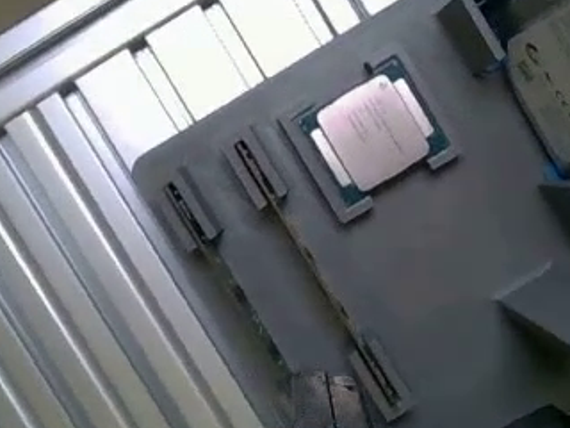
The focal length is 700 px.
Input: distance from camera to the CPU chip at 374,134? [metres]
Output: Around 0.314 m.
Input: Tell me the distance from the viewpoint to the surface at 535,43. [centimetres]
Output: Around 27.6 cm.
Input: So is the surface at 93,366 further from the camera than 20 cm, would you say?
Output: Yes.
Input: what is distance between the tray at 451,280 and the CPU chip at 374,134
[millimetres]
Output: Around 79 mm.
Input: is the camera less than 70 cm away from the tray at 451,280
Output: Yes.
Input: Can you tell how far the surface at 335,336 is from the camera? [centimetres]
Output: Around 33.3 cm.
